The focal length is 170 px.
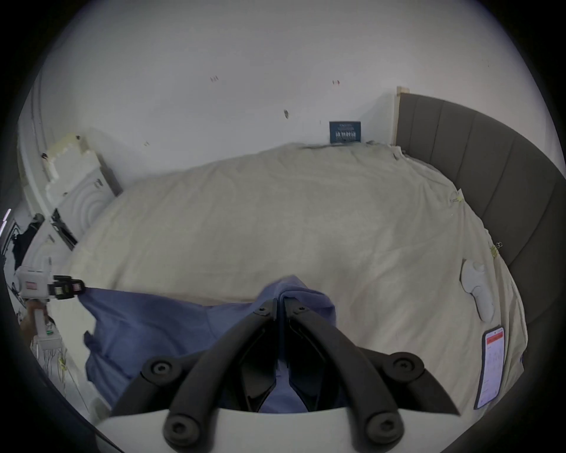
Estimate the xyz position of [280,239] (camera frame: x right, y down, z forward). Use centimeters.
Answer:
(-0.6, 2.5, 34.7)

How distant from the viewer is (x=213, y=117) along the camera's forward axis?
0.75 m

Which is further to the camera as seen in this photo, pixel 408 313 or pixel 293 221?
pixel 293 221

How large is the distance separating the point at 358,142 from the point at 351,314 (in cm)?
90.0

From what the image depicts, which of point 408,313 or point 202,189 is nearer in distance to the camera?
point 408,313

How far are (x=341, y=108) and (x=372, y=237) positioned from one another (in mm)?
753

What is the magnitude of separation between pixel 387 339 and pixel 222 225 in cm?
42.1

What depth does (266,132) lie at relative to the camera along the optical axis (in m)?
0.81

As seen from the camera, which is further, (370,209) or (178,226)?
(178,226)

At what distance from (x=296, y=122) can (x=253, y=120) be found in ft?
0.74

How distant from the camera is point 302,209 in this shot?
400mm

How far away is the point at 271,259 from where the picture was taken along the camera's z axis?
31.5 centimetres

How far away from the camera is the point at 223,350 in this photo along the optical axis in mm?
52

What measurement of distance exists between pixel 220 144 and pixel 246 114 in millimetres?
237

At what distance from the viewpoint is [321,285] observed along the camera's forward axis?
0.861ft

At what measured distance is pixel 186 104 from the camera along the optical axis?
0.68 metres

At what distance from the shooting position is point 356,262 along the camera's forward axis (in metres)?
0.28

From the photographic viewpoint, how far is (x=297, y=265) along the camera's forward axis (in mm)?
296

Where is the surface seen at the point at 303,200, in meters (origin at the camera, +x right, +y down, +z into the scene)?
(0.053, -0.069, 0.425)

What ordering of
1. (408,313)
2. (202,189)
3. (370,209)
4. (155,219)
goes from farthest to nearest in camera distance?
(202,189) → (155,219) → (370,209) → (408,313)

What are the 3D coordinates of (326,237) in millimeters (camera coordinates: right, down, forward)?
(86, 20, 329)

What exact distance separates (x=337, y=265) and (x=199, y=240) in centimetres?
32.2

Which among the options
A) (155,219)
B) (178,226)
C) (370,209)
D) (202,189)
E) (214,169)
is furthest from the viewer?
(214,169)
